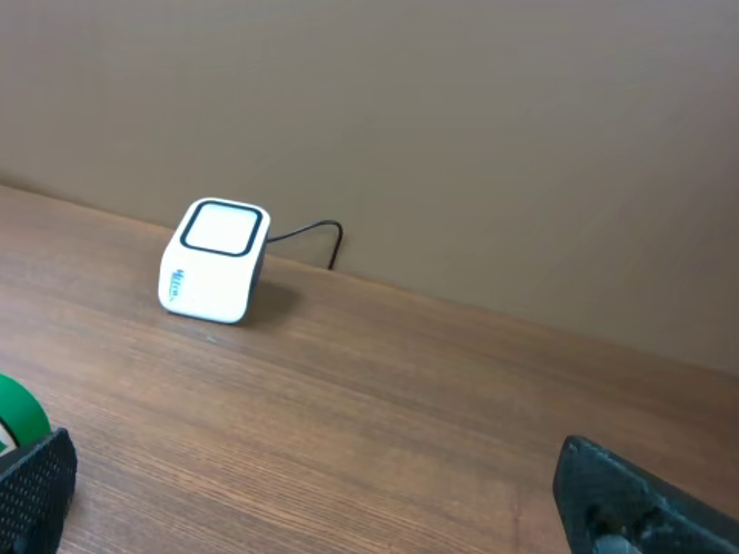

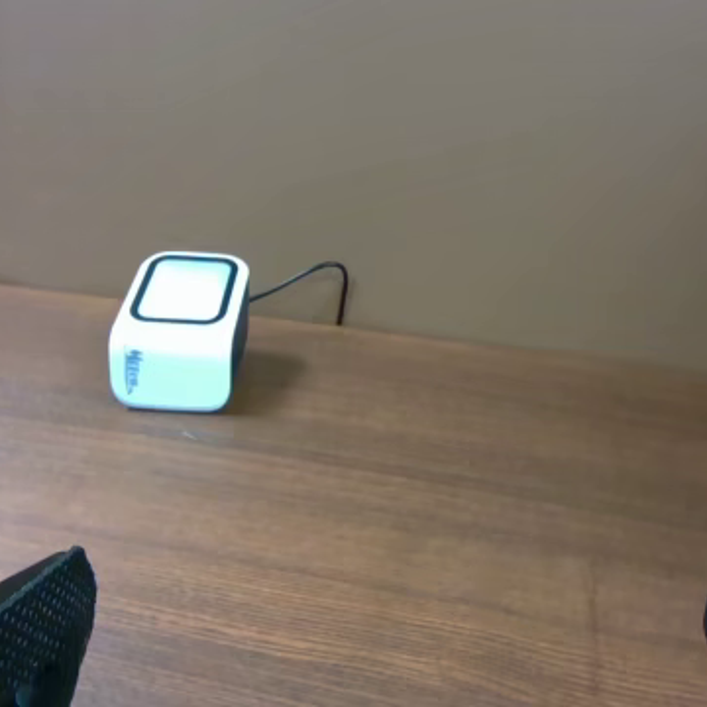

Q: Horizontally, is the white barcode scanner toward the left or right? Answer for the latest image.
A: left
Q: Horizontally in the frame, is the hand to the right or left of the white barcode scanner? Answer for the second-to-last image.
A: right
